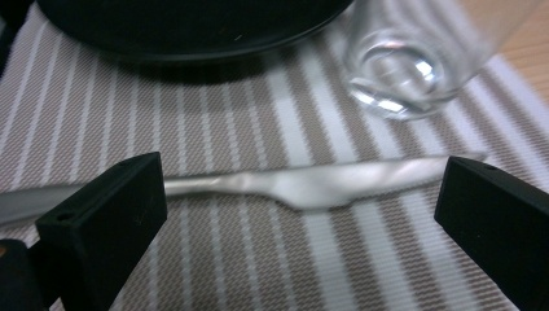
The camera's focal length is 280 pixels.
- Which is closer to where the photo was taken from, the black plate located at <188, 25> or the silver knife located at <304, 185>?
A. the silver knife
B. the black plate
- A
